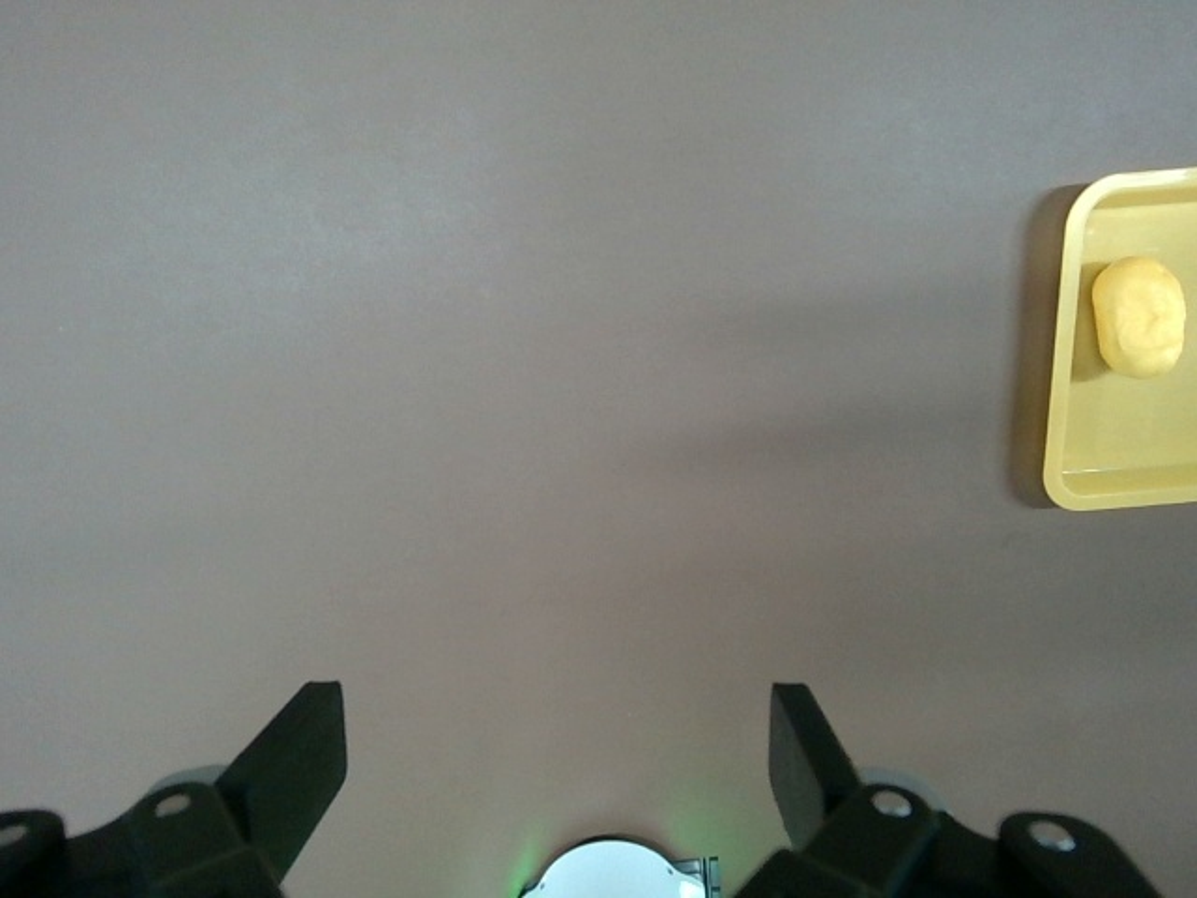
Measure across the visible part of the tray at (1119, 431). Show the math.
Physical size ≈ 26.1 cm
Edges: (1120, 174), (1120, 506)
Size in pixels = 506 − 174 = 332 px
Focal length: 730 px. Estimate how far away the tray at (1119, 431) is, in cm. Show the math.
Depth = focal length × physical size / size in pixels = 730 × 26.1 / 332 = 57.4 cm
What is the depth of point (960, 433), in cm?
59.0
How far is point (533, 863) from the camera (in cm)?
68.2
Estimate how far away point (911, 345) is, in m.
0.57
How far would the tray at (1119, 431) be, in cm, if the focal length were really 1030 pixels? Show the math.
Depth = focal length × physical size / size in pixels = 1030 × 26.1 / 332 = 81.0 cm
